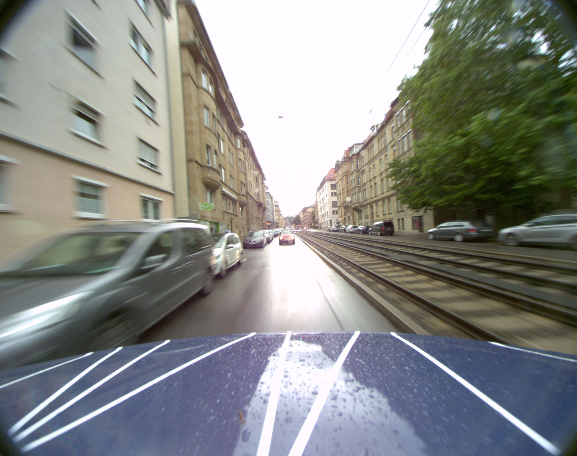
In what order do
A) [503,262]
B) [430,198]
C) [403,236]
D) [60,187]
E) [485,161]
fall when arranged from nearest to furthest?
[60,187] < [503,262] < [485,161] < [430,198] < [403,236]

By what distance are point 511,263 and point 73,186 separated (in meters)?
14.2

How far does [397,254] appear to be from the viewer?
9.79 metres

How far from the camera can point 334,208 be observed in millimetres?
78634

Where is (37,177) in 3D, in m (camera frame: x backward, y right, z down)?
(-5.57, -6.94, -1.45)

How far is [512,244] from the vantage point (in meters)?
10.4

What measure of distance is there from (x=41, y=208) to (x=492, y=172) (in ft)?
69.4

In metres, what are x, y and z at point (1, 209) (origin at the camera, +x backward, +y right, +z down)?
(-4.89, -6.96, -0.50)

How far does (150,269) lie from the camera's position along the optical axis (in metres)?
2.84

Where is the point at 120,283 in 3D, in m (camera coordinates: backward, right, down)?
(-2.48, -2.07, 0.65)

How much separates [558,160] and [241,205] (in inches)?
1113

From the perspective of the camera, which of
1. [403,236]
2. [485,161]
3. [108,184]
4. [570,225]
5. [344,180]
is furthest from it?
[344,180]

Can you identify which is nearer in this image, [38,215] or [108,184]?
[38,215]

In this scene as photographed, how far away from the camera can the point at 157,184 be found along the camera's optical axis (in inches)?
424

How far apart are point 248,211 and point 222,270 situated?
3035cm

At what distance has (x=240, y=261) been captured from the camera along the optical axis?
8982mm

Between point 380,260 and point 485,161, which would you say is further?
point 485,161

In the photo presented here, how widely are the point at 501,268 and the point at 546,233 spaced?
5.47 meters

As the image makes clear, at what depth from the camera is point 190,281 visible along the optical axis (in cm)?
401

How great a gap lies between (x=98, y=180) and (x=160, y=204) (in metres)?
3.64

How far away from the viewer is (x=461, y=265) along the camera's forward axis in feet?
21.1

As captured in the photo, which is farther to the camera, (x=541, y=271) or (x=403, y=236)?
(x=403, y=236)

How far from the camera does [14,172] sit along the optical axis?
5.12m
